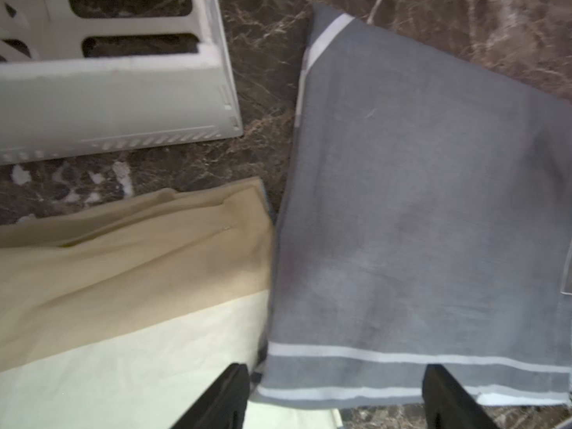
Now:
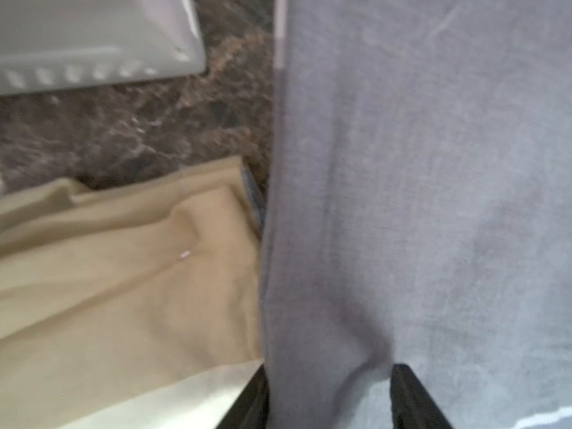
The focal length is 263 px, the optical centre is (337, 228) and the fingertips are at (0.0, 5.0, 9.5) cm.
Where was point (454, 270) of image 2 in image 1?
[388, 240]
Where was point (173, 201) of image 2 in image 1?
[224, 197]
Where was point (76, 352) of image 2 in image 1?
[167, 277]
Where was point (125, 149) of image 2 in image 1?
[197, 174]
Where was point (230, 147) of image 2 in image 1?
[252, 172]
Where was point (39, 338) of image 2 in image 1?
[150, 268]
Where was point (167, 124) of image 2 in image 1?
[220, 161]
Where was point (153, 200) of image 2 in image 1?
[213, 197]
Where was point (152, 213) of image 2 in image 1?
[212, 203]
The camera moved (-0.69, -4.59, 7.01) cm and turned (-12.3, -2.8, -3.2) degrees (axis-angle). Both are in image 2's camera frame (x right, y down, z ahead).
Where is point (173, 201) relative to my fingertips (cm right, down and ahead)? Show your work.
In image 1: (224, 197)
Lens distortion: small
Without the rotation = (224, 197) rotated by (12.3, 2.8, 3.2) degrees = (237, 132)
Parallax in y = 132 − 201 = -69 px
Pixels from centre = 132 − 228 = -96 px
Depth = (focal length × move down − pixels from centre × move ahead) ÷ parallax = (263 × (-4.59) − (-96) × 7.01) ÷ (-69) = (-1207.17 − (-672.96)) ÷ (-69) = -534.21 ÷ (-69) = 7.7 cm
Right of the camera = (x − centre x) × depth ÷ focal length = (173 − 337) × 7.7 ÷ 263 = -4.8 cm
Down from the camera = (y − centre y) × depth ÷ focal length = (201 − 228) × 7.7 ÷ 263 = -0.8 cm
Offset = (right, down, depth) − fingertips = (-4.8, -0.8, 7.7) − (0.0, 5.0, 9.5) = (-4.8, -5.8, -1.8) cm
Would the fingertips close on that exact spot? no
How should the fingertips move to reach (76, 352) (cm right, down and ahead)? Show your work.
In image 1: (167, 277)
Lens distortion: small
Without the rotation = (167, 277) rotated by (12.3, 2.8, 3.2) degrees = (186, 211)
Parallax in y = 211 − 352 = -141 px
Pixels from centre = 211 − 228 = -17 px
Depth = (focal length × move down − pixels from centre × move ahead) ÷ parallax = (263 × (-4.59) − (-17) × 7.01) ÷ (-141) = (-1207.17 − (-119.17)) ÷ (-141) = -1088 ÷ (-141) = 7.7 cm
Right of the camera ≈ -7.7 cm
Down from the camera ≈ 3.4 cm
Offset = (right, down, depth) − fingertips = (-7.7, 3.4, 7.7) − (0.0, 5.0, 9.5) = (-7.7, -1.6, -1.8) cm
Would the fingertips close on that exact spot? no
